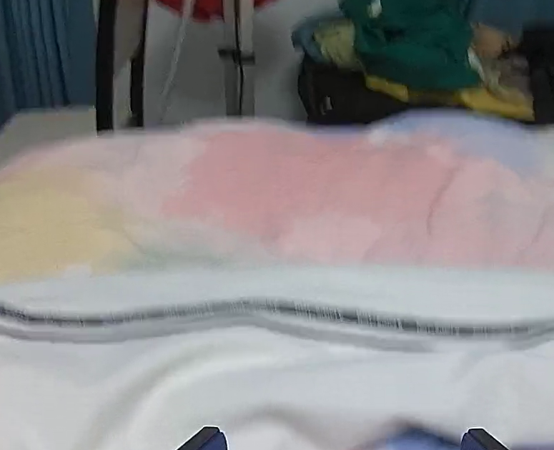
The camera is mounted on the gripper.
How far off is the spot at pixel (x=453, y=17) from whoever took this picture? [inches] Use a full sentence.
Relative to the camera, the spot at pixel (x=453, y=17) sits at a depth of 60.8 inches.
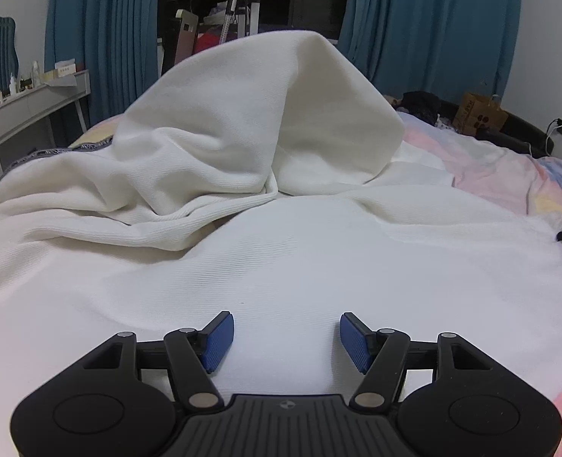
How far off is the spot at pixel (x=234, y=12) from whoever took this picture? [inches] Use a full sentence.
Relative to the camera, the spot at pixel (x=234, y=12) sits at a depth of 36.2 inches.
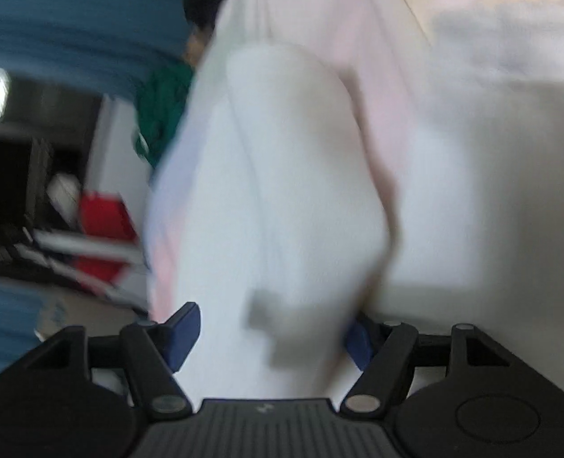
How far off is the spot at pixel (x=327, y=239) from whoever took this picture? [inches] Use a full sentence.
Relative to the camera, the spot at pixel (x=327, y=239) sits at a depth of 4.8 inches.
